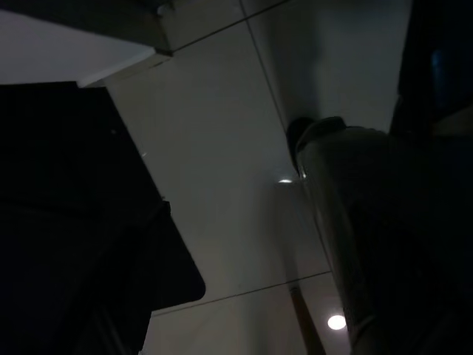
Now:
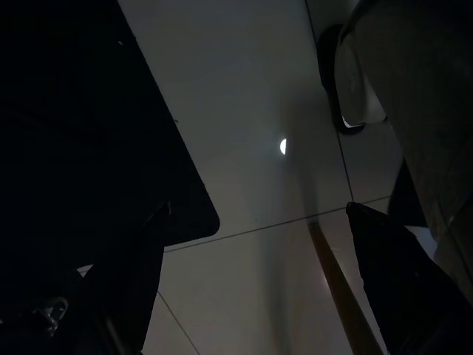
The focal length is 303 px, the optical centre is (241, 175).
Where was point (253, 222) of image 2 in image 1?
[237, 288]
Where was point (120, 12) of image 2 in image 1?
[114, 108]
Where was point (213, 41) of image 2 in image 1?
[195, 130]
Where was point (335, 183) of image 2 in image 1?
[313, 250]
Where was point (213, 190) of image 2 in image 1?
[198, 258]
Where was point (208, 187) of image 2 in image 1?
[194, 255]
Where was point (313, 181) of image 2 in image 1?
[292, 249]
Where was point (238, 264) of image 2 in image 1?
[224, 328]
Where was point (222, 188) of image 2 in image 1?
[207, 256]
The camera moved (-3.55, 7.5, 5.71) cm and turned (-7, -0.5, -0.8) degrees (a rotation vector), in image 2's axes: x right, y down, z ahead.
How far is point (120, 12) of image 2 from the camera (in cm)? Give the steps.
In image 1: (114, 108)
Lens distortion: small
Without the rotation = (114, 108) rotated by (7, 0.5, 0.8) degrees = (114, 66)
Disparity in y = 66 - 12 = 54 px
Pixels from centre = 66 - 175 = -109 px
Depth = (focal length * move down - pixels from centre * move ahead) / disparity = (303 * 7.5 - (-109) * 5.71) / 54 = (2272.5 - (-622.39)) / 54 = 2894.89 / 54 = 53.6 cm
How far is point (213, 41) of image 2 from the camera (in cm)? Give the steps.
In image 1: (195, 130)
Lens distortion: small
Without the rotation = (195, 130) rotated by (7, 0.5, 0.8) degrees = (197, 91)
Disparity in y = 91 - 41 = 50 px
Pixels from centre = 91 - 175 = -84 px
Depth = (focal length * move down - pixels from centre * move ahead) / disparity = (303 * 7.5 - (-84) * 5.71) / 50 = (2272.5 - (-479.64)) / 50 = 2752.14 / 50 = 55.0 cm
